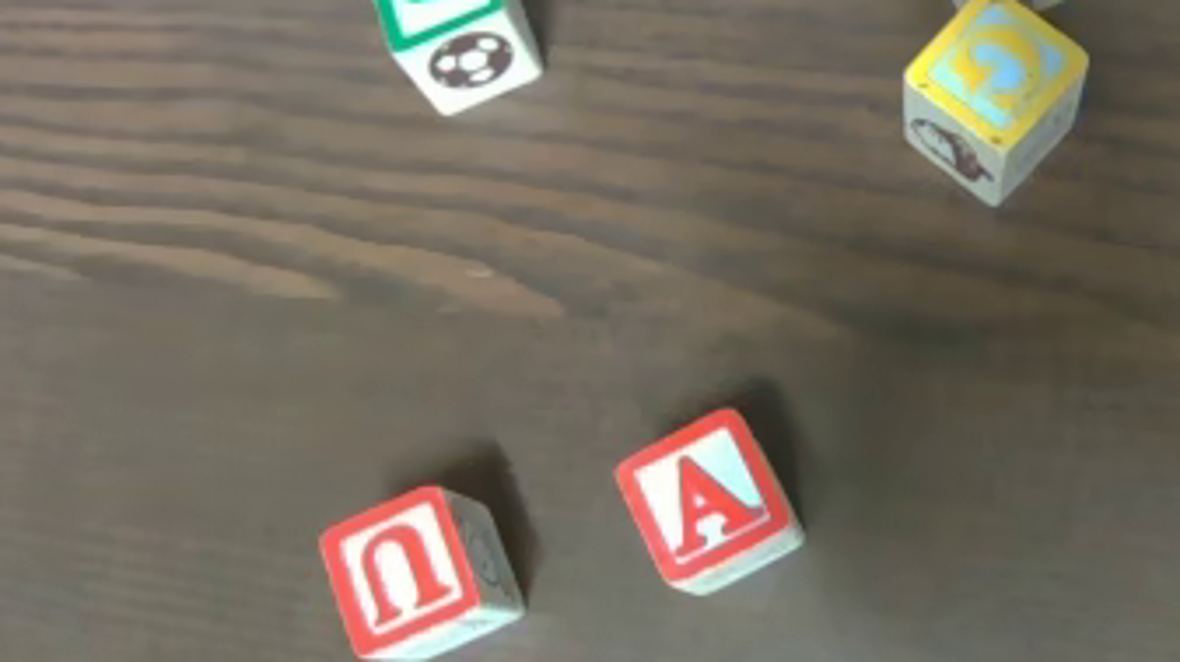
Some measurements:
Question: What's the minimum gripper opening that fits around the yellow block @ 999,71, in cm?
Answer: around 2.9cm

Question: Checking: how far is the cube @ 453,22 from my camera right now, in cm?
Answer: around 27.2cm

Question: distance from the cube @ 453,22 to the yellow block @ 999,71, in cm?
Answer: around 13.0cm

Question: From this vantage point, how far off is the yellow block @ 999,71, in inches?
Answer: around 9.8in

